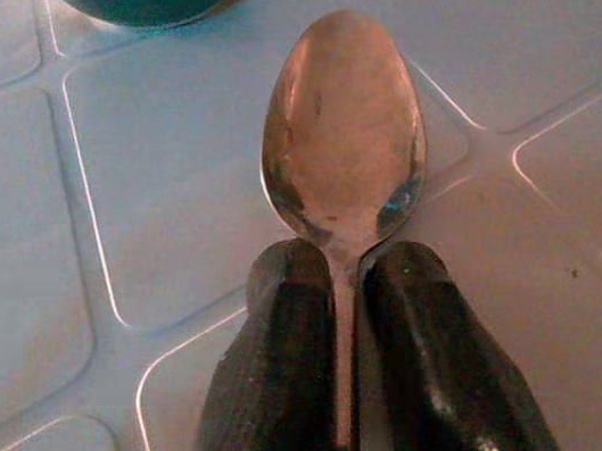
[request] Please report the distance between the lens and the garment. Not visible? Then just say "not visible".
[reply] not visible
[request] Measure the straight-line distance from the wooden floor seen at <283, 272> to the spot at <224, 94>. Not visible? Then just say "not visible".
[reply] not visible
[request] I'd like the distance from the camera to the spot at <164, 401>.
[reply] The picture puts the spot at <164, 401> at a depth of 3.5 inches.
